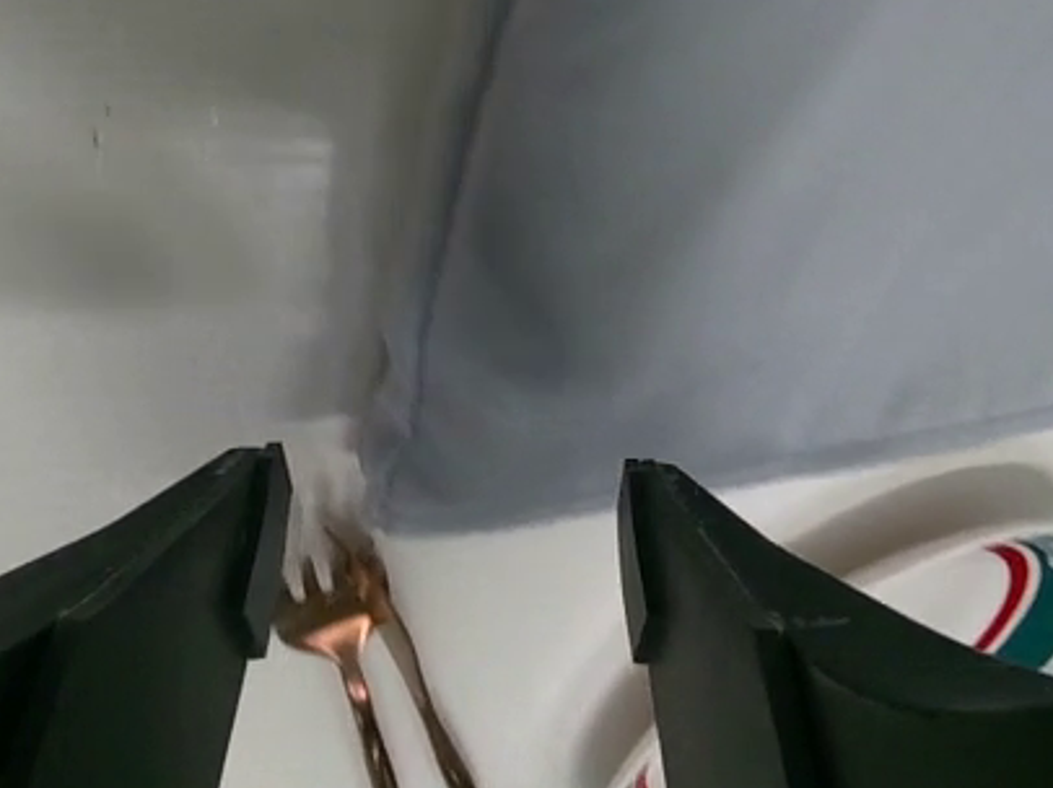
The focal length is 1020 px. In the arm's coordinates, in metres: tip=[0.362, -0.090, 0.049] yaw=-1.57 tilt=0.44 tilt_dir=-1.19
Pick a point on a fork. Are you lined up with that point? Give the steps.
Fork: at (338, 628)
Going straight down, the gripper lands at: (374, 341)
Gap right in the image ≈ -0.013 m
Gap up in the image ≈ -0.079 m
Image right, in the arm's axes = (cos(yaw), sin(yaw)) = (cos(-1.57), sin(-1.57)) = (0.001, -1.000)
Image up, in the arm's axes = (-sin(yaw), cos(yaw)) = (1.000, 0.001)
Move = gap right × image right + gap up × image up = -0.013 × (0.001, -1.000) + (-0.079) × (1.000, 0.001) = (-0.079, 0.013) m
New position = tip + move = (0.362, -0.090) + (-0.079, 0.013) = (0.283, -0.077) m
Distance to move = √((-0.079)² + 0.013²) = 0.080 m
Lined up (within 0.02 m)? 0.080 ≥ 0.02, so no
